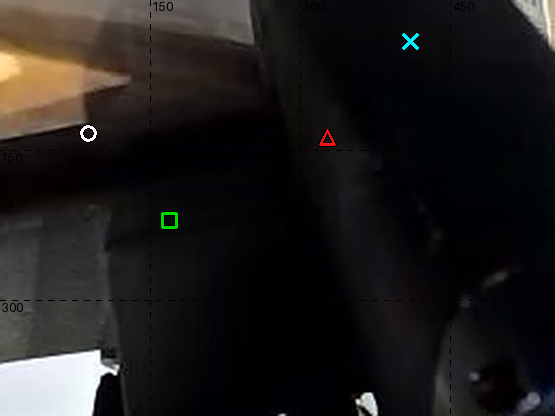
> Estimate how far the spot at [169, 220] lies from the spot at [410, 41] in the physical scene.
3.5 cm
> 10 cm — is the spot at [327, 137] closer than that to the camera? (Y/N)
Y
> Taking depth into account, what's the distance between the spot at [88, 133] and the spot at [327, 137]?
3.6 cm
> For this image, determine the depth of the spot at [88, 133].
8.8 cm
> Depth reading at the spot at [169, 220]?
8.0 cm
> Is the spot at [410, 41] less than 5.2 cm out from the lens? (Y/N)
N
